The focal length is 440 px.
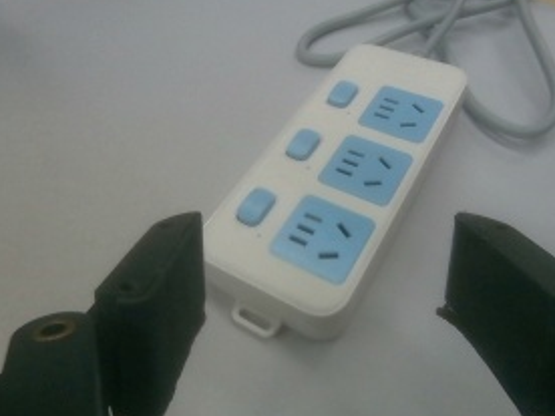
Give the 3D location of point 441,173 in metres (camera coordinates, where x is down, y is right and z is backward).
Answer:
(-0.018, 0.088, -0.233)

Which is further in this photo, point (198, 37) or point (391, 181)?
point (198, 37)

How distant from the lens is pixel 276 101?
279 mm

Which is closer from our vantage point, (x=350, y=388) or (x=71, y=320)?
(x=71, y=320)

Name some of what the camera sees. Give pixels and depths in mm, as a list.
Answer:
- strip (336,199): 191 mm

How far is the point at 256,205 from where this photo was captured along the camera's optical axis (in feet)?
0.63

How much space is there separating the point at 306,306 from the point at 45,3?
0.37 m

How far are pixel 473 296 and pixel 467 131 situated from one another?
7.36 inches

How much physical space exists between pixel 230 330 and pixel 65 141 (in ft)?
0.55

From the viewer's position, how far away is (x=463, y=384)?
17.0cm

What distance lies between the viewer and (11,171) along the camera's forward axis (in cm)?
26.0

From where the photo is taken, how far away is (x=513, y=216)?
0.21 m

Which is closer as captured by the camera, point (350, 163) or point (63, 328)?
point (63, 328)

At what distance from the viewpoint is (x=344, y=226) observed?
0.18 m

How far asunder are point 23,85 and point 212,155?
16.0 centimetres

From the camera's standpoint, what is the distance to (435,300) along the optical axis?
192mm

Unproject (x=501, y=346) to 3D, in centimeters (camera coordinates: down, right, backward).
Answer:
(2.6, 4.1, -7.9)

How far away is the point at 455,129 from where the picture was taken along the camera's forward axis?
25.1cm
